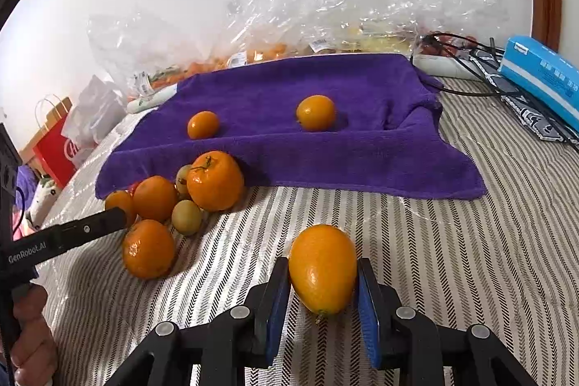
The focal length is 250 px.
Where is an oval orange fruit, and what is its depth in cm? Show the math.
Location: (323, 268)
Opposite edges: (289, 269), (357, 269)
Span in pixels = 357 - 289 = 68 px
Actual span ≈ 2.9 cm
Distance from the camera = focal length * actual span / span in pixels = 250 * 2.9 / 68 = 10.7 cm
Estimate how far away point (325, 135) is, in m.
0.161
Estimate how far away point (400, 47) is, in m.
0.289
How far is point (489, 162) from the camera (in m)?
0.176
